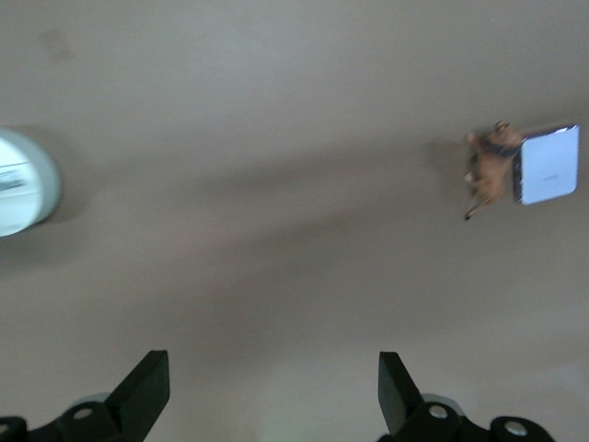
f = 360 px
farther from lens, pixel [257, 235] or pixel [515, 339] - Pixel [515, 339].
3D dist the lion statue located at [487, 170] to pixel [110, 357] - 57.1 cm.
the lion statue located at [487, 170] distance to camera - 45.1 cm.
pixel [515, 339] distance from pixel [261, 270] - 40.9 cm.
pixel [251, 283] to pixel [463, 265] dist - 29.5 cm.
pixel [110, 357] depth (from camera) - 50.3 cm.
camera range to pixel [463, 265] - 49.6 cm.
